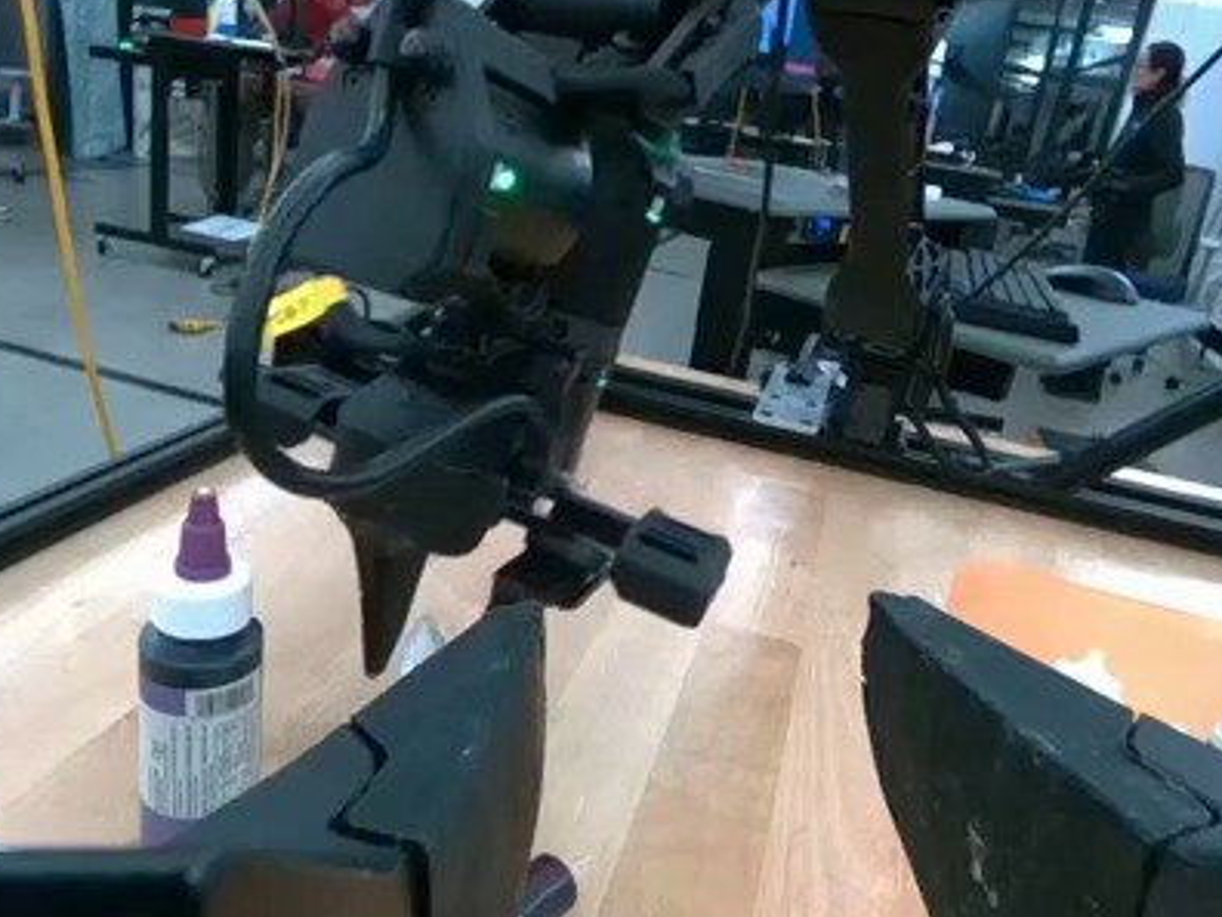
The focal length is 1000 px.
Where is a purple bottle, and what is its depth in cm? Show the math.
Pixel: (202, 693)
Edge pixels: (139, 665), (263, 668)
Span in pixels = √((263 − 139)² + (668 − 665)²) = 124 px
Real span ≈ 3.3 cm
Distance from the camera = focal length × real span / span in pixels = 1000 × 3.3 / 124 = 26.6 cm
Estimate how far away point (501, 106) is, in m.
0.270
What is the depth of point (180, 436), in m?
0.574
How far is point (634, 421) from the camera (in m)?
0.775
